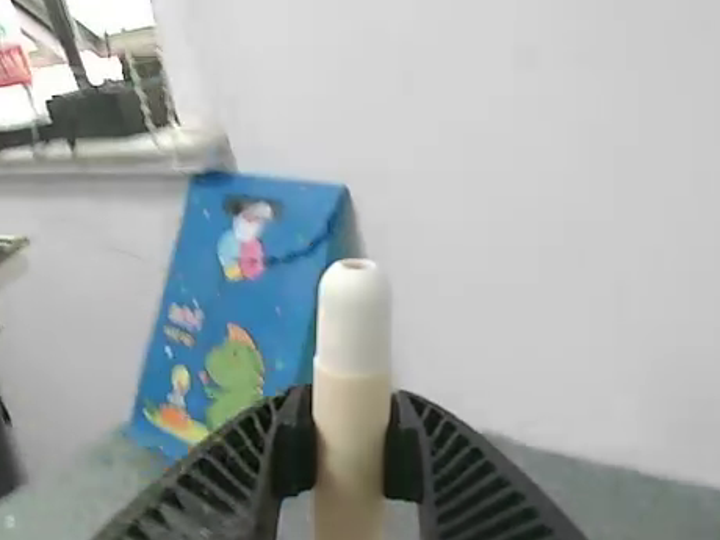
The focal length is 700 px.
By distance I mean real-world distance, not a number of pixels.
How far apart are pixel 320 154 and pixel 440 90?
0.462ft

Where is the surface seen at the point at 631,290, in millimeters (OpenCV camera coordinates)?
(191, 14, 487)

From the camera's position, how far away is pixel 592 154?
470 mm

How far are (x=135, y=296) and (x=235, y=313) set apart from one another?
0.305 m

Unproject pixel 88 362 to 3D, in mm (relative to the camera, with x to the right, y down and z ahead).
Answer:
(-398, 136, 1067)

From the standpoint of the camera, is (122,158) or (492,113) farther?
(122,158)

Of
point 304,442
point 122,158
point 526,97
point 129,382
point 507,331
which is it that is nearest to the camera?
point 304,442

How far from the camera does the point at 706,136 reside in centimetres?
42.2

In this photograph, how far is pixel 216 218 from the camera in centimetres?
69.3

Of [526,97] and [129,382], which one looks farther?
[129,382]

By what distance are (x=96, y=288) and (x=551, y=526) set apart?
95.3cm

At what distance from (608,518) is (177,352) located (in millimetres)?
417

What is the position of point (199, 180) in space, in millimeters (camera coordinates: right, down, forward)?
(-160, -89, 717)

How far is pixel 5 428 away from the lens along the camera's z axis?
55.15 inches

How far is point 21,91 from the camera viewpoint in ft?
3.138

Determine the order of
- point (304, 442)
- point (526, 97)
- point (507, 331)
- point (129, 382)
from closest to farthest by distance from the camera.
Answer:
point (304, 442) → point (526, 97) → point (507, 331) → point (129, 382)

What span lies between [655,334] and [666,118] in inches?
5.97

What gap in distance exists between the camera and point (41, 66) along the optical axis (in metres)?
1.004

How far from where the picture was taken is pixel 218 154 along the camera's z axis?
0.691 m

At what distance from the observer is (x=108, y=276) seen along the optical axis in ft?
3.061

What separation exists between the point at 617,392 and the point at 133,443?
479 millimetres

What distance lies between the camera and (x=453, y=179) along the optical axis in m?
0.546

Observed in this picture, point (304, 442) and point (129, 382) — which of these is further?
point (129, 382)
